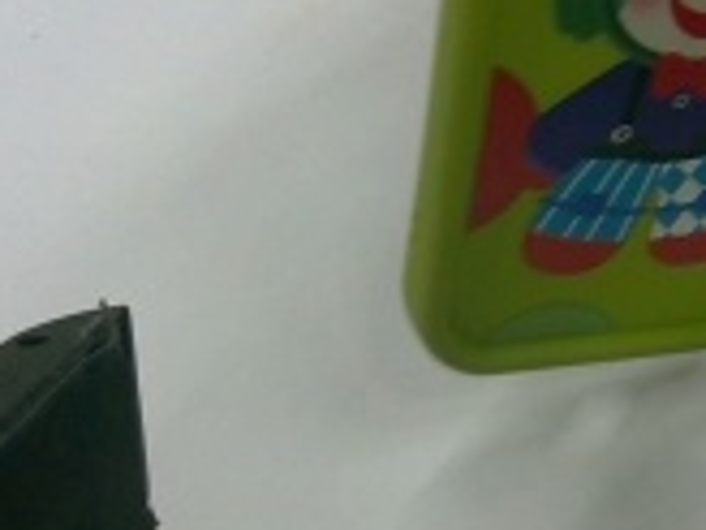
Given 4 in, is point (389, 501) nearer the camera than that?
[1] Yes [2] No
[2] No
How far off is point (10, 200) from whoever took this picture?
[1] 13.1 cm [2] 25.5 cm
[2] 25.5 cm
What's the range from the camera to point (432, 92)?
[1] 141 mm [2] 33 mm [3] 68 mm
[1] 141 mm
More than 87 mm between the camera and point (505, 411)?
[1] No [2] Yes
[2] Yes
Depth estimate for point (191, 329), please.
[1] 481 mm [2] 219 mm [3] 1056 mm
[2] 219 mm
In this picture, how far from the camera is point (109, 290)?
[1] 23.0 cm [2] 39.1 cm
[1] 23.0 cm
